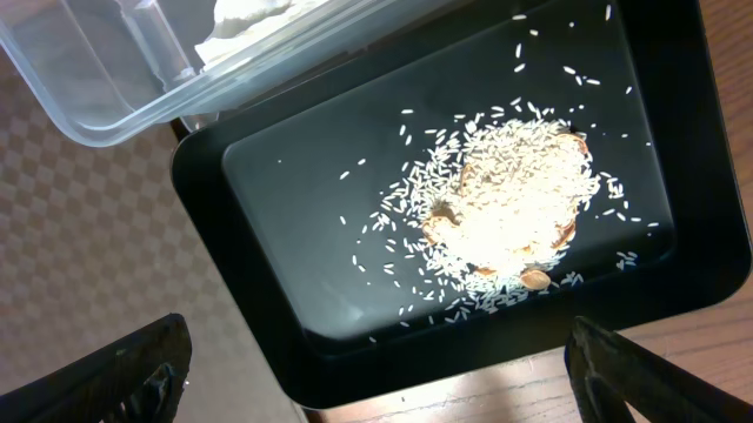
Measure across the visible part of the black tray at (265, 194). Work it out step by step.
Actual size: about 27.8 cm
Edges: (214, 256), (720, 119)
Apparent size = sqrt((720 - 214)^2 + (256 - 119)^2) = 524 px
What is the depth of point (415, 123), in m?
0.23
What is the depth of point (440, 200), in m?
0.24
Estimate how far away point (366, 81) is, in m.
0.23
